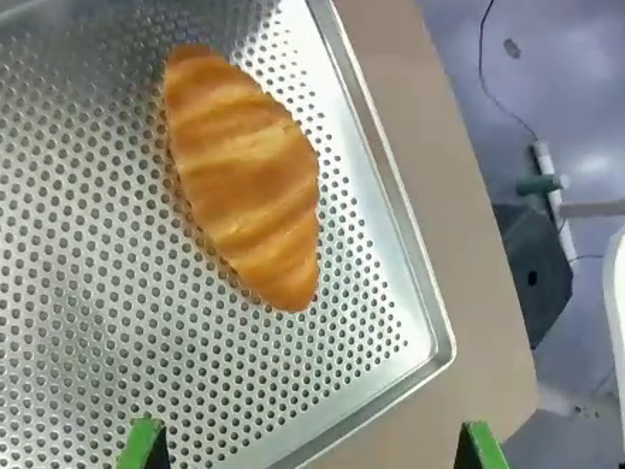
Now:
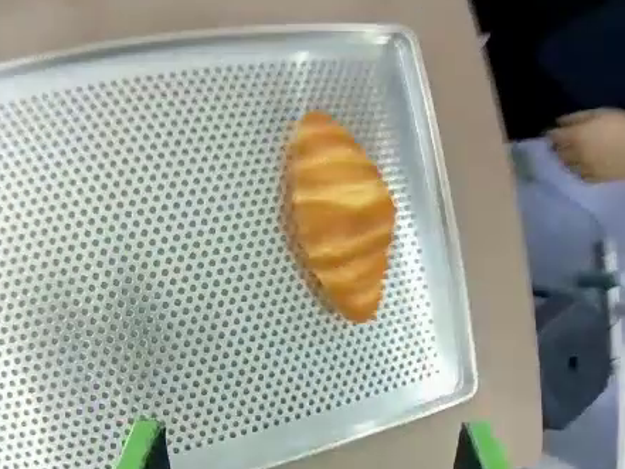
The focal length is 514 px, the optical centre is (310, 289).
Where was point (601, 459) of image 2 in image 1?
[574, 364]
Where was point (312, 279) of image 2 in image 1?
[226, 268]
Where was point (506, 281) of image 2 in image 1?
[466, 215]
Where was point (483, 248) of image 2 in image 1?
[433, 181]
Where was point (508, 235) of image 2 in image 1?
[458, 160]
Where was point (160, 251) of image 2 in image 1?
[21, 277]
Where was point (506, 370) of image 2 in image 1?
[484, 321]
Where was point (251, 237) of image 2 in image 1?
[133, 230]
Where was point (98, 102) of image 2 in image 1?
out of view
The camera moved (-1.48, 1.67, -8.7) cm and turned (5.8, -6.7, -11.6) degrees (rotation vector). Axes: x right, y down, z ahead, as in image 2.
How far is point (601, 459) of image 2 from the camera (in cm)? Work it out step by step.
Same point in image 1: (574, 364)
Lens distortion: too large to triangulate
Depth by eye ≈ 175.9 cm
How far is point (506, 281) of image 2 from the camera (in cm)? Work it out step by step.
Same point in image 1: (466, 215)
Lens distortion: too large to triangulate
Depth by eye ≈ 42.6 cm
